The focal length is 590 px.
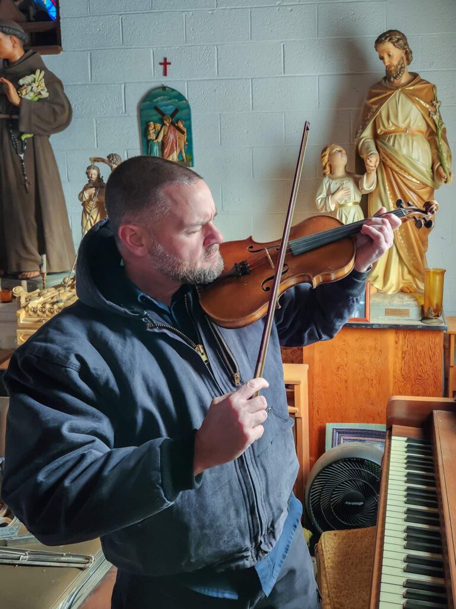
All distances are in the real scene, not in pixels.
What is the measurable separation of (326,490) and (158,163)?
5.41 feet

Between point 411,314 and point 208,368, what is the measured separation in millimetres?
1783

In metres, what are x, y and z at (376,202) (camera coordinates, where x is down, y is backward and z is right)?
(-0.48, -2.78, 0.69)

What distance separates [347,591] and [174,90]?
2506 millimetres

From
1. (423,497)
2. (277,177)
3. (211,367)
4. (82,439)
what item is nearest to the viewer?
(82,439)

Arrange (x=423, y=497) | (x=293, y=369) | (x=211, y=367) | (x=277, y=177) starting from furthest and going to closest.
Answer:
(x=277, y=177) → (x=293, y=369) → (x=423, y=497) → (x=211, y=367)

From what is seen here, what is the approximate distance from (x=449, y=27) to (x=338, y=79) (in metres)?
0.56

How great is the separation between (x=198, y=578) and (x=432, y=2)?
2.79 m

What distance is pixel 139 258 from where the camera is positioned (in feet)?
3.77

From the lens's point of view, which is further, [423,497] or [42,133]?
[42,133]

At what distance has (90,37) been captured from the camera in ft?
10.3

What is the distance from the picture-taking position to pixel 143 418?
3.35ft

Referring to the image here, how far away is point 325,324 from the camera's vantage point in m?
1.36

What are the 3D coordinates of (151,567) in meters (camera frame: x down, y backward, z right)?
(0.46, -1.03, -0.13)

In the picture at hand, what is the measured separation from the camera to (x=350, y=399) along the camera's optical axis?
106 inches

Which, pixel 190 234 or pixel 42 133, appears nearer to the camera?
pixel 190 234

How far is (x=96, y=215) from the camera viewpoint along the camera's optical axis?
3.10 meters

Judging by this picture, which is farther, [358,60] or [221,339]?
[358,60]

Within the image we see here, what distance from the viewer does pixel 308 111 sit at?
9.80ft

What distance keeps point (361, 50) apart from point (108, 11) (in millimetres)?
1329

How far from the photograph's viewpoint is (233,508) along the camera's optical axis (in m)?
1.06

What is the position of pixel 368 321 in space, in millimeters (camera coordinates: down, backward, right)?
(74, -2586, 613)

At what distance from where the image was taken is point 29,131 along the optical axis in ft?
10.1
